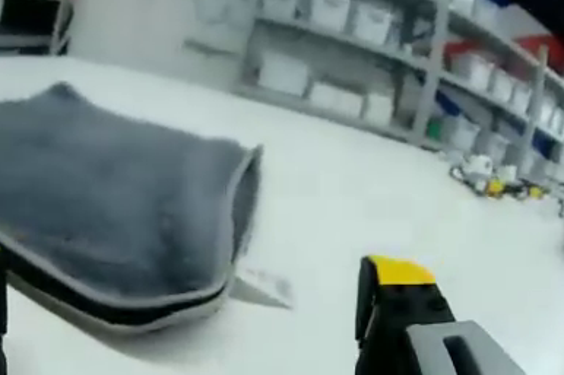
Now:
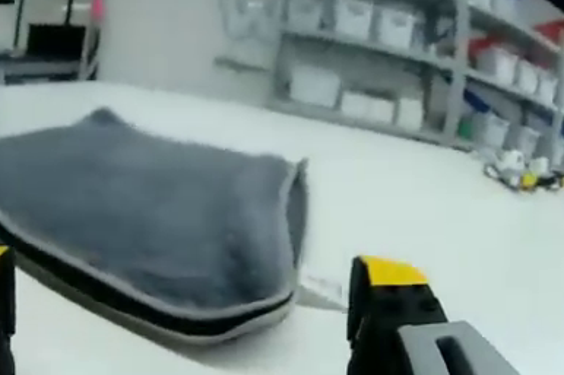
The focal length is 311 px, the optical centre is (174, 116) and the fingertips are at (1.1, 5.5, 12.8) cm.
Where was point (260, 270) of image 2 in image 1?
[194, 258]
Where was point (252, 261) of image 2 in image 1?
[185, 248]
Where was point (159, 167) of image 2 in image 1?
[110, 145]
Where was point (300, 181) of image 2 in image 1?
[253, 168]
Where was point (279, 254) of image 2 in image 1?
[218, 243]
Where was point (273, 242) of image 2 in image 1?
[214, 230]
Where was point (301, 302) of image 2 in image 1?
[235, 295]
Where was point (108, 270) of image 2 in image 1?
[36, 250]
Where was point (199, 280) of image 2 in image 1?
[127, 266]
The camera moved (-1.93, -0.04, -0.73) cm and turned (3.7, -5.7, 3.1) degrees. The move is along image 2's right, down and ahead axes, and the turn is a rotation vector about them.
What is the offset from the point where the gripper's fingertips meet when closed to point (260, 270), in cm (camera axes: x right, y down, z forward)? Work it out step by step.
In image 1: (194, 258)
Lens distortion: too large to triangulate
Depth by eye ≈ 16.5 cm
Right of the camera ≈ 5.1 cm
Down from the camera ≈ 9.2 cm
From the fingertips = (right, down, depth) - fingertips = (5.1, 9.2, 16.5) - (1.1, 5.5, 12.8) = (4.0, 3.7, 3.7) cm
Is that point where the fingertips would close? no
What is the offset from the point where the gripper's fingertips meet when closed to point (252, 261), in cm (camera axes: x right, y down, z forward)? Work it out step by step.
In image 1: (185, 248)
Lens distortion: too large to triangulate
Depth by eye ≈ 17.5 cm
Right of the camera ≈ 4.8 cm
Down from the camera ≈ 9.1 cm
From the fingertips = (right, down, depth) - fingertips = (4.8, 9.1, 17.5) - (1.1, 5.5, 12.8) = (3.7, 3.6, 4.7) cm
Is that point where the fingertips would close? no
